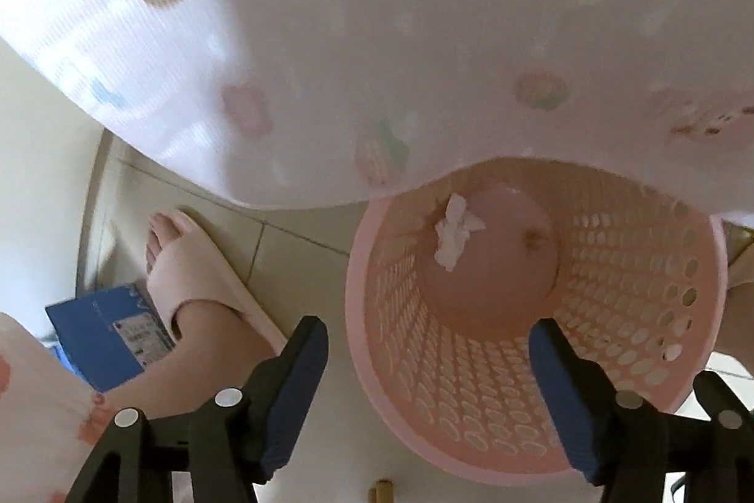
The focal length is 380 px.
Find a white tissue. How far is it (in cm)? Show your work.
Location: (453, 232)
Edges: (434, 256), (468, 211)
Span in pixels = √((468 − 434)² + (256 − 211)²) = 56 px
True span ≈ 5.7 cm
Distance from the camera = focal length × true span / span in pixels = 380 × 5.7 / 56 = 38.7 cm
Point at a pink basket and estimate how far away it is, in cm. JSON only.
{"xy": [589, 249], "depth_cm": 35.4}
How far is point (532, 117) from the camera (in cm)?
15.3
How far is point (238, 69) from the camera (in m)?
0.11
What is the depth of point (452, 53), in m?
0.11
